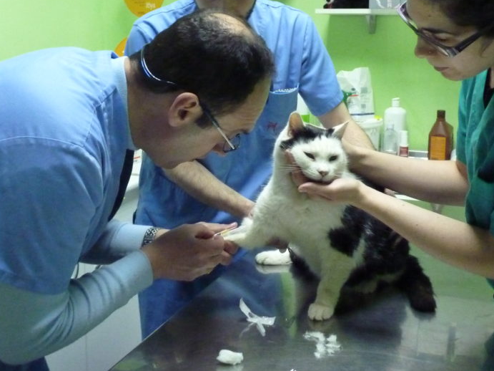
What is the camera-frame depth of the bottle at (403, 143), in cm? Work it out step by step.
Edge pixels: (404, 129), (402, 156)
True size across the view ≈ 8.8 cm
Size in the image = √((404 − 402)² + (156 − 129)²) = 27 px
Focal length ≈ 650 px
Depth = focal length × true size / size in the image = 650 × 8.8 / 27 = 211.9 cm
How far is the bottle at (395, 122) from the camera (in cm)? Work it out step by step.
Edge pixels: (396, 97), (394, 154)
True size across the view ≈ 19.5 cm
Size in the image = √((396 − 394)² + (154 − 97)²) = 57 px
Depth = focal length × true size / size in the image = 650 × 19.5 / 57 = 222.4 cm
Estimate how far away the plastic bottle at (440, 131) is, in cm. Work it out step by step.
Edge pixels: (441, 109), (440, 160)
True size across the view ≈ 16.9 cm
Size in the image = √((441 − 440)² + (160 − 109)²) = 51 px
Depth = focal length × true size / size in the image = 650 × 16.9 / 51 = 215.4 cm
